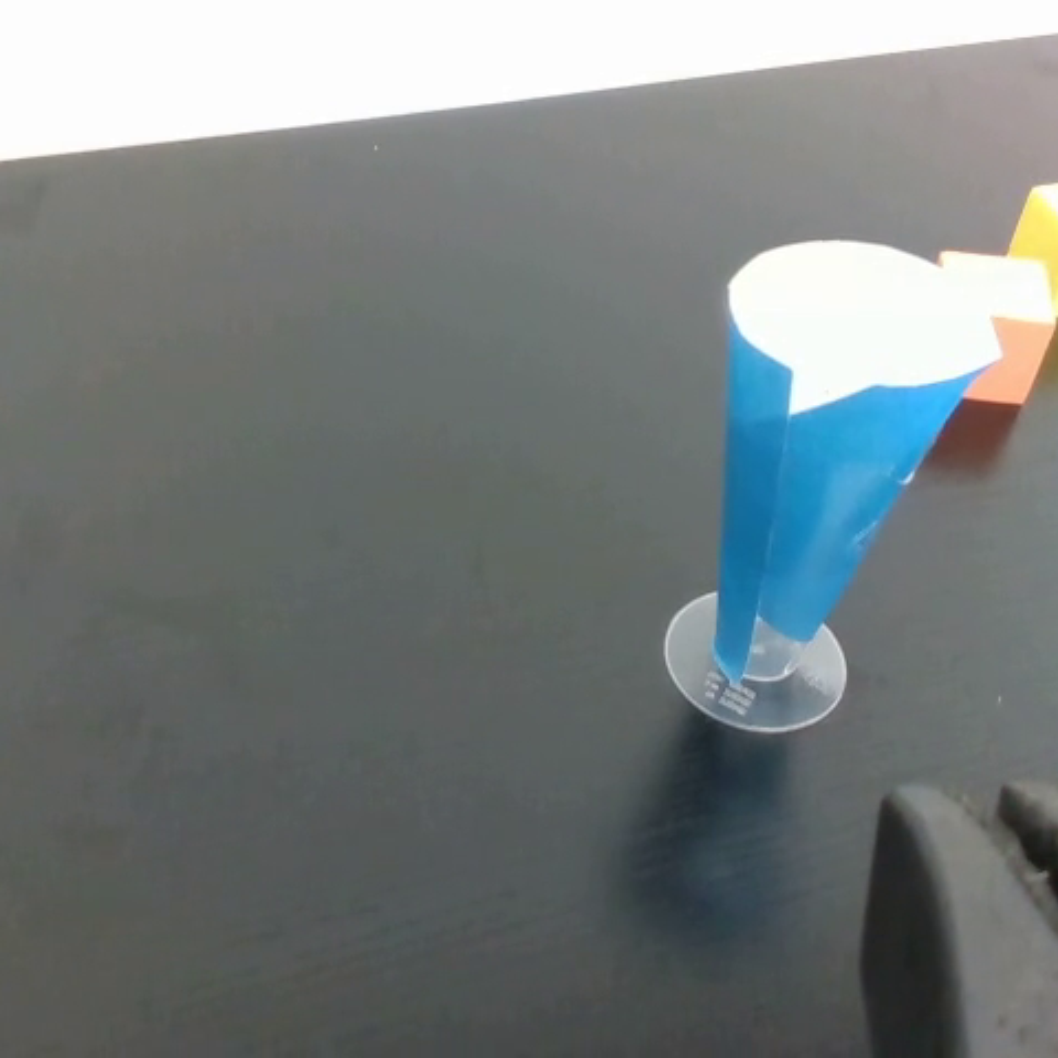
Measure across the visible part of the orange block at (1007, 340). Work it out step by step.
True size ≈ 5.2 cm
Opposite edges: (991, 256), (1020, 403)
Size in pixels = √((1020 - 991)² + (403 - 256)²) = 150 px
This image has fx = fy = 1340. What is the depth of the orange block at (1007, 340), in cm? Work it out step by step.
Distance from the camera = focal length · true size / size in pixels = 1340 · 5.2 / 150 = 46.5 cm
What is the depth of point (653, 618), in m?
0.40
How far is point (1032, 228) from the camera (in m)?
0.52
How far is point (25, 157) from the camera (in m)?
0.60
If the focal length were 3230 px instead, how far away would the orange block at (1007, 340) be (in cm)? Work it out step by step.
Distance from the camera = focal length · true size / size in pixels = 3230 · 5.2 / 150 = 112.0 cm
